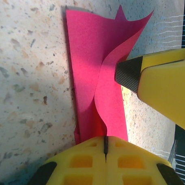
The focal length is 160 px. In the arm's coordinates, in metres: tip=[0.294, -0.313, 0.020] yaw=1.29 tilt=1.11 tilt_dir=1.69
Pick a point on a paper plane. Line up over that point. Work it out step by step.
Paper plane: at (89, 46)
Where the gripper would land: (89, 140)
Offset right in the picture ≈ -0.004 m
Offset up in the picture ≈ 0.056 m
Picture right, in the arm's axes = (cos(yaw), sin(yaw)) = (cos(1.29), sin(1.29)) = (0.277, 0.961)
Picture up, in the arm's axes = (-sin(yaw), cos(yaw)) = (-0.961, 0.277)
Move = offset right * picture right + offset up * picture up = -0.004 * (0.277, 0.961) + 0.056 * (-0.961, 0.277) = (-0.055, 0.012) m
Goal = tip + move = (0.294, -0.313) + (-0.055, 0.012) = (0.239, -0.301) m
Distance to move = sqrt((-0.055)^2 + 0.012^2) = 0.056 m
Lined up before moving (within 0.02 m)? 0.056 >= 0.02, so no
